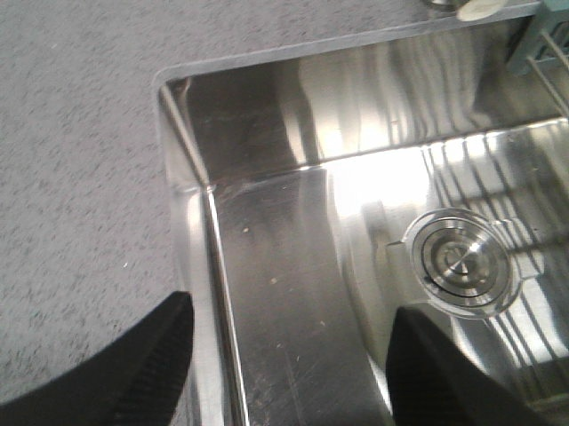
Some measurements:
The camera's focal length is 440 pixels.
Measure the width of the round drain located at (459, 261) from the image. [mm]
About 115mm across.
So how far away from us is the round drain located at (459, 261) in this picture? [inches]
The camera is 21.3in from the round drain located at (459, 261).
